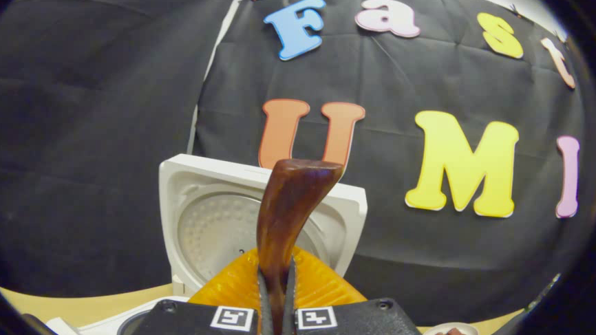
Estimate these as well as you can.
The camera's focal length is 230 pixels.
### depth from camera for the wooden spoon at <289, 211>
92 millimetres

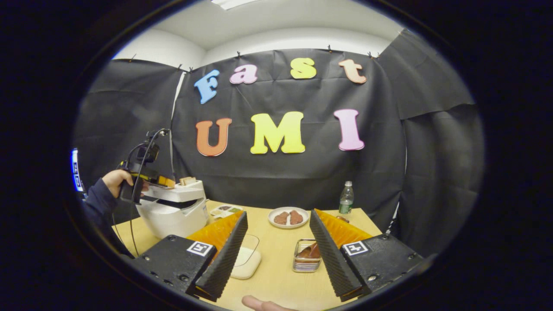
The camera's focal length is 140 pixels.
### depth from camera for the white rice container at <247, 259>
312 millimetres

